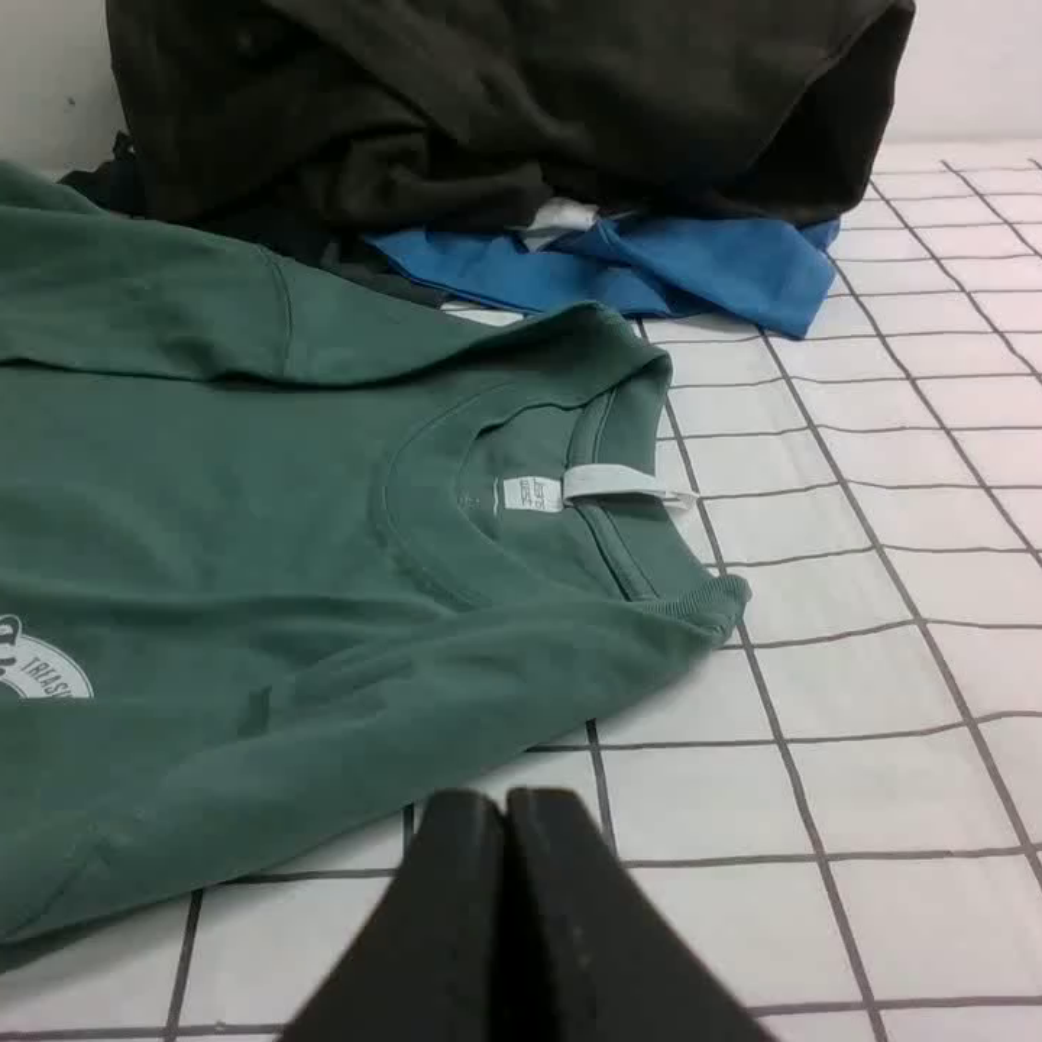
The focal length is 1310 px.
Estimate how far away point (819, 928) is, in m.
0.290
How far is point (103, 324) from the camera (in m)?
0.542
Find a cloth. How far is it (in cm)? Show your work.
Pixel: (656, 265)
Edges: (396, 265), (831, 279)
Size in the image = √((831 − 396)² + (279 − 265)²) = 435 px
Real size ≈ 18.9 cm
Distance = focal length × real size / size in the image = 1310 × 18.9 / 435 = 56.9 cm
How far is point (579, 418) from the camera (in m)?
0.491
